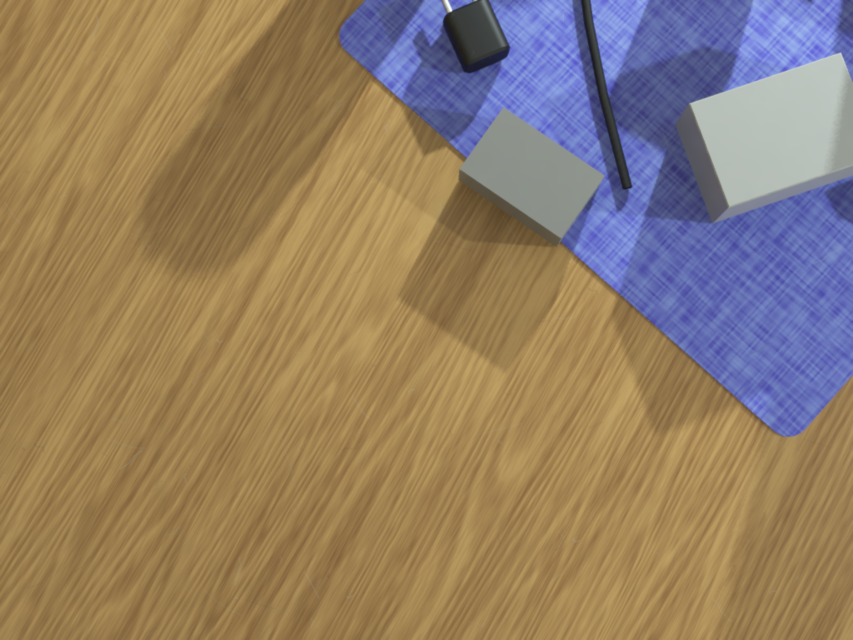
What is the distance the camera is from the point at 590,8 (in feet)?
3.060

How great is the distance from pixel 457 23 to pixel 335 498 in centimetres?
31.8

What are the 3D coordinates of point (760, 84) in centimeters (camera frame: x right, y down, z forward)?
(21.0, -14.8, 88.1)

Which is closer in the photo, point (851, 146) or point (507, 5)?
point (851, 146)

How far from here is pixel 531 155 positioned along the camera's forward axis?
0.895 m

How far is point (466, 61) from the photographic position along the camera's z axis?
2.990 ft

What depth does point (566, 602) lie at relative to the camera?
890 mm

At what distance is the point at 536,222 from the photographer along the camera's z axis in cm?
89.3

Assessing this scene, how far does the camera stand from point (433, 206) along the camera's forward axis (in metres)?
0.923

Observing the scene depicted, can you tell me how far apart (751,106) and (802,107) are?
0.032 meters

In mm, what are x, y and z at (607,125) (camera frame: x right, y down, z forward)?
(120, -128, 923)

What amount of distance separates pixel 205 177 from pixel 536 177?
21.9 cm

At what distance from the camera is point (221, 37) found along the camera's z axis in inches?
36.92

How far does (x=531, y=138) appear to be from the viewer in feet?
2.940

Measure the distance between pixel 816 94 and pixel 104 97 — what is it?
46.3 centimetres
